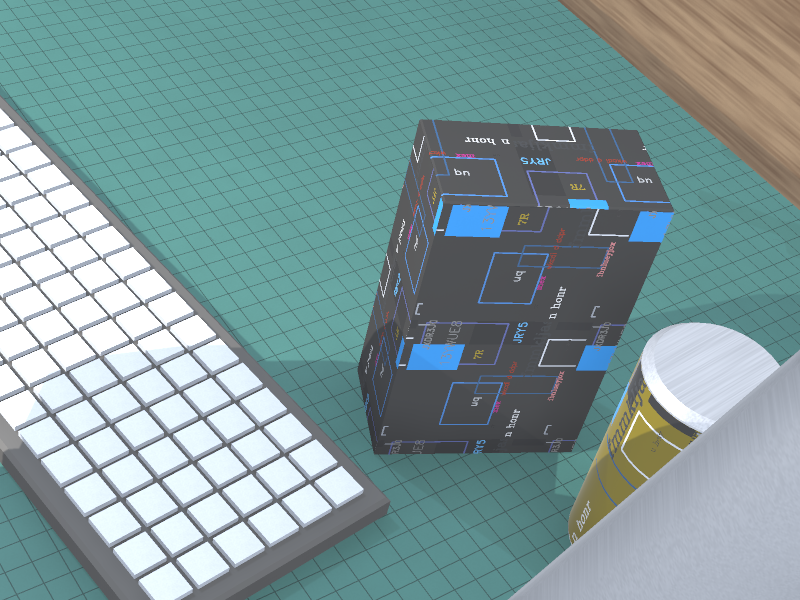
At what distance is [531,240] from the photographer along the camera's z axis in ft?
1.917

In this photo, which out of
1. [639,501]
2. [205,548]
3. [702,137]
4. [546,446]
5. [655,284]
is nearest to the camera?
[639,501]

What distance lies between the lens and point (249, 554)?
59.5cm

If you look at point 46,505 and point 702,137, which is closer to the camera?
point 46,505

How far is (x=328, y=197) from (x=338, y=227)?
2.6cm

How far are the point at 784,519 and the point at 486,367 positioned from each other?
0.349 metres

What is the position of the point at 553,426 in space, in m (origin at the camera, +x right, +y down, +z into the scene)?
(0.075, 0.062, 0.678)

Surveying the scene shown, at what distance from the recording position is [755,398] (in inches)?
12.17

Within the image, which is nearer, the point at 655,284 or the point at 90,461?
the point at 90,461

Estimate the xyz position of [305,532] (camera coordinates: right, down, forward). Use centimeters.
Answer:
(-4.2, 10.3, 61.3)

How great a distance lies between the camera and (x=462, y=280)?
0.594 metres

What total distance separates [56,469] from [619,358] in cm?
30.9

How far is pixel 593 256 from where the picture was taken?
59.7 centimetres

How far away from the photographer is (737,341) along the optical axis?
594mm

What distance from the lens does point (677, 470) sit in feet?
1.060

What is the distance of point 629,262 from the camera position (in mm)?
604

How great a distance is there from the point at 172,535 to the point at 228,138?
30.2 cm

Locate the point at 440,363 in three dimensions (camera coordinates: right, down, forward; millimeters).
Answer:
(18, 29, 630)

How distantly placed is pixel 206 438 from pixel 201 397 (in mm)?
25

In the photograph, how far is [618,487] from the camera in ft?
1.980

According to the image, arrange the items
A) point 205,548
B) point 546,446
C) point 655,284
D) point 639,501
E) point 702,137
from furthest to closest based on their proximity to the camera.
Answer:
1. point 702,137
2. point 655,284
3. point 546,446
4. point 205,548
5. point 639,501

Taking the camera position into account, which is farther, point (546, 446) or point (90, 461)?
point (546, 446)

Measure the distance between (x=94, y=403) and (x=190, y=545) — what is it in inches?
3.55
